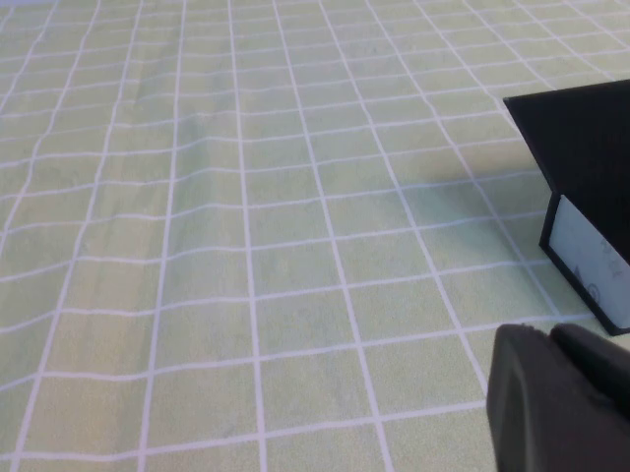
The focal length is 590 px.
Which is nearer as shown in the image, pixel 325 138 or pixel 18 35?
pixel 325 138

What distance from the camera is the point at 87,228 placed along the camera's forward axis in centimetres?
35.8

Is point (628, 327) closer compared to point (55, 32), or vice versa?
point (628, 327)

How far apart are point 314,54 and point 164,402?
37.2 cm

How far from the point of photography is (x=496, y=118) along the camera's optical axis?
43.4cm

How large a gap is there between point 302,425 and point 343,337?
5.0 cm

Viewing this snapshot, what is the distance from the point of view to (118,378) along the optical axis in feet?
0.893

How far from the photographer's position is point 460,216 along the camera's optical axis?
0.350 metres

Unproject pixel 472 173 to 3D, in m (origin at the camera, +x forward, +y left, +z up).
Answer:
(0.382, -0.104, 0.045)

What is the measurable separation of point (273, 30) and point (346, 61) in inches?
4.13

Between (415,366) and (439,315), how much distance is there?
3.4cm

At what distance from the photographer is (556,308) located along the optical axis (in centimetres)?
29.2

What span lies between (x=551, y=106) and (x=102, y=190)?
0.274 m

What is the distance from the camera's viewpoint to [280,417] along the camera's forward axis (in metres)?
0.253

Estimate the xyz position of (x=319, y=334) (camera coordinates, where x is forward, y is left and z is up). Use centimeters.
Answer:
(28.6, -0.4, -4.4)

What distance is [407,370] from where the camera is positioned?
268 millimetres

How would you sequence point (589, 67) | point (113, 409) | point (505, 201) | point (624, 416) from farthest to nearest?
point (589, 67) → point (505, 201) → point (113, 409) → point (624, 416)

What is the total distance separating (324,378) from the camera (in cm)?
26.7

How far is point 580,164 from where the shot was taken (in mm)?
293

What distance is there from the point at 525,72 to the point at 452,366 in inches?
12.32

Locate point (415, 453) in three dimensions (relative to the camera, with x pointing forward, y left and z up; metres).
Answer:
(0.237, -0.042, -0.083)

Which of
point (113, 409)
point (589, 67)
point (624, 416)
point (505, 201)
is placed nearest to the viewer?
point (624, 416)

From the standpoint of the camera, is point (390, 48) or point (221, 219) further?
point (390, 48)
